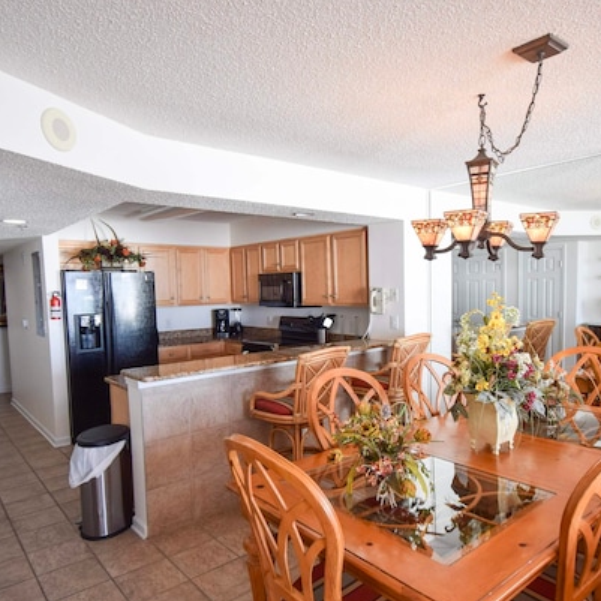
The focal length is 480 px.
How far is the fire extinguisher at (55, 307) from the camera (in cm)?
448.2
